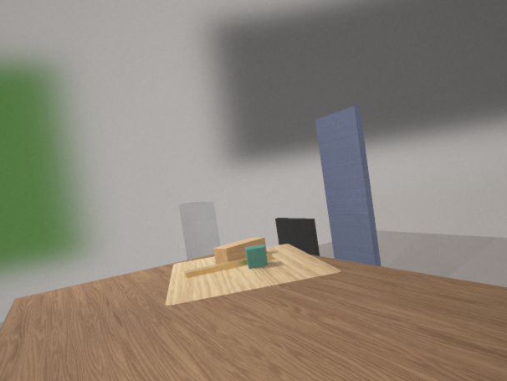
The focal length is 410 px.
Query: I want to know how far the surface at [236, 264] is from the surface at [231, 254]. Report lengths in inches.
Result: 2
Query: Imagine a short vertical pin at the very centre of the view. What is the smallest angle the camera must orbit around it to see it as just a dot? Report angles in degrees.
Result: 89
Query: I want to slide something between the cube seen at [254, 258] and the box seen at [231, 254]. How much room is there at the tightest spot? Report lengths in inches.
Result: 2
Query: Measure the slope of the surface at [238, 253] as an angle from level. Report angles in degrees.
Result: 90
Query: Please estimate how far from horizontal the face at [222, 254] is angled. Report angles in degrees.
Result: 90
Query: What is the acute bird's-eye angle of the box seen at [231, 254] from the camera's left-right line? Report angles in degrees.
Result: 43
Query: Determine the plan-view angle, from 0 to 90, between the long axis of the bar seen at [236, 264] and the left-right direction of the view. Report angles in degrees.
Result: 18
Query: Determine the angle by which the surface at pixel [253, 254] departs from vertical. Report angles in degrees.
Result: 0
